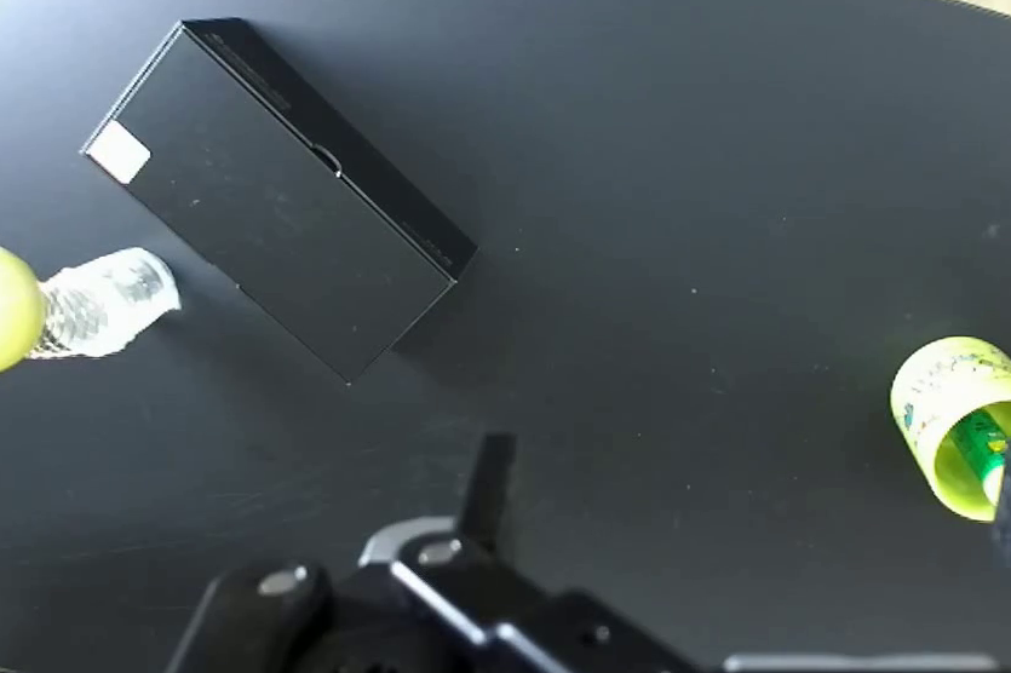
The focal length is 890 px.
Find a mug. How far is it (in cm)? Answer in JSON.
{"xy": [949, 389], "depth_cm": 54.0}
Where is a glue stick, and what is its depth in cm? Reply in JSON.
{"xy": [980, 443], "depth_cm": 55.7}
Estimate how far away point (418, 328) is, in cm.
61.7
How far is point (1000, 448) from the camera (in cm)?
54.0
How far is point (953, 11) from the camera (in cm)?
52.0
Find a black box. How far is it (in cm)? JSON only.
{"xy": [273, 202], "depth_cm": 50.9}
